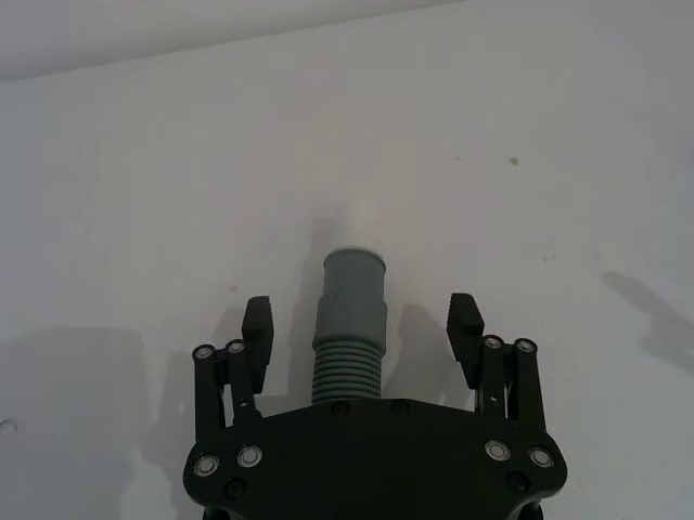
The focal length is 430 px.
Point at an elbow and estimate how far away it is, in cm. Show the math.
Position in the image: (349, 351)
Edge pixels: (315, 325), (386, 327)
Span in the image = √((386 − 315)² + (327 − 325)²) = 71 px
True span ≈ 2.6 cm
Distance from the camera = focal length × true span ÷ span in the image = 430 × 2.6 ÷ 71 = 15.7 cm
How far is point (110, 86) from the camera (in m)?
0.283
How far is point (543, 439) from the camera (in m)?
0.103
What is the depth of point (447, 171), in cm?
23.4
